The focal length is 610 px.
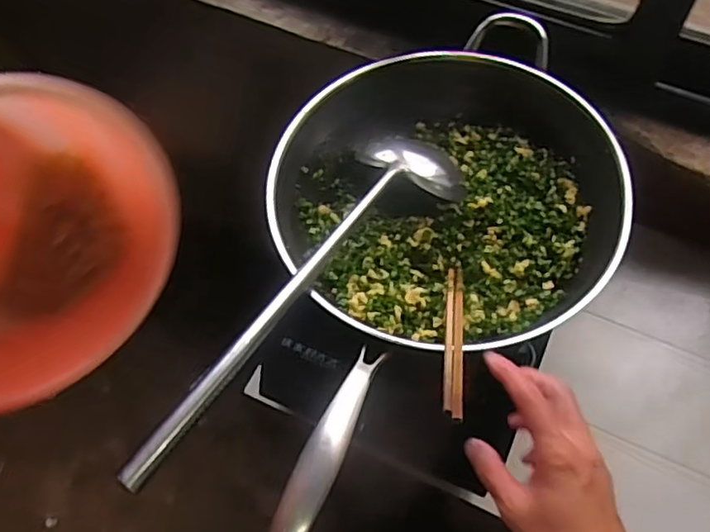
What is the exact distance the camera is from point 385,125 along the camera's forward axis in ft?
2.353

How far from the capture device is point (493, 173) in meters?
0.661

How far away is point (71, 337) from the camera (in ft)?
1.292

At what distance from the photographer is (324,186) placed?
0.678 meters

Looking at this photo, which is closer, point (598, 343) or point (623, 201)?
point (623, 201)

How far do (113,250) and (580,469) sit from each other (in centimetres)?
34.0

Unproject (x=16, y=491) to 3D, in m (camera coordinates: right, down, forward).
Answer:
(-0.719, 0.479, 1.336)

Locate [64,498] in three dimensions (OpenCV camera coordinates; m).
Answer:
(-0.624, 0.501, 1.346)

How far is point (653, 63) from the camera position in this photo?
0.697m

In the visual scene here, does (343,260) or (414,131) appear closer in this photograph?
(343,260)

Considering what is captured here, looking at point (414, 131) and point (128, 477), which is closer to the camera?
point (128, 477)

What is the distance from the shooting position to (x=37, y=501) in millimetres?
1336

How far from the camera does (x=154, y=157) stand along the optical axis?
0.365 metres

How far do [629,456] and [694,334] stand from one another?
185 millimetres

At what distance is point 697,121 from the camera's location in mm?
710

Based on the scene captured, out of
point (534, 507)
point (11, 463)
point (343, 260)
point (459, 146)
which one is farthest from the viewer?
point (11, 463)

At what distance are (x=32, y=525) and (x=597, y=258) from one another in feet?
4.289

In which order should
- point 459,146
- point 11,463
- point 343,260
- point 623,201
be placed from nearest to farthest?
1. point 623,201
2. point 343,260
3. point 459,146
4. point 11,463

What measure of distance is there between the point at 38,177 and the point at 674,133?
0.677 meters

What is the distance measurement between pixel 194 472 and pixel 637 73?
122.7cm

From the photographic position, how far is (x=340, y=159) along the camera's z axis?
69.0 cm

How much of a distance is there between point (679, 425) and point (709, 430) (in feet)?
0.101

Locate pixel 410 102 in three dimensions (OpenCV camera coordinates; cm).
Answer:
(6.7, -19.6, 72.2)
